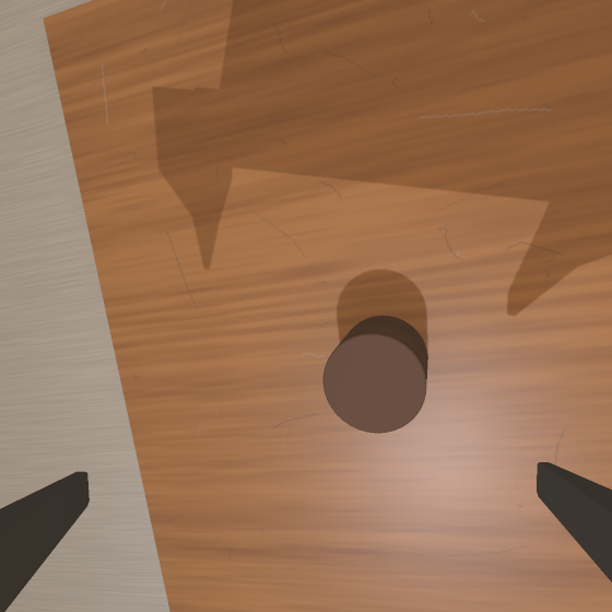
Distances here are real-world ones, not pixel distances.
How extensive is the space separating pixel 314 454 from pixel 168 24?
18.0cm

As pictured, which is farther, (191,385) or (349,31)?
(191,385)

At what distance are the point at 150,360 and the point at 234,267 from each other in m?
0.059

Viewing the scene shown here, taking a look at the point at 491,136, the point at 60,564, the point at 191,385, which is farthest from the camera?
the point at 60,564

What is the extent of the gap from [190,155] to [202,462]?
13.2 cm

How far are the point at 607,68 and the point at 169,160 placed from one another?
0.157 metres

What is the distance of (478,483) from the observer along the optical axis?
0.598 ft

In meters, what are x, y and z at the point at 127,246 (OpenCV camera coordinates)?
(-0.077, -0.026, 0.205)

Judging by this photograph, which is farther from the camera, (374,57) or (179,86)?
(179,86)

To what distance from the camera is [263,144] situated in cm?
18.3

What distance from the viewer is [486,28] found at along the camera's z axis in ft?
0.516

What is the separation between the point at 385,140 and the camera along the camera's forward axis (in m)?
0.171

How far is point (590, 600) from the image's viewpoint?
17.8cm

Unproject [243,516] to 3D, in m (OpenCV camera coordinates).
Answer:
(-0.028, 0.094, 0.212)

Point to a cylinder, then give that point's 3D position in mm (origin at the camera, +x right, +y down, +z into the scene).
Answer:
[377,375], at (23, 22, 152)

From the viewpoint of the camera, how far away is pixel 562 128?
156mm

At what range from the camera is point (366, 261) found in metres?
0.180

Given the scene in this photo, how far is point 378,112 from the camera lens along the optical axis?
17.0 centimetres
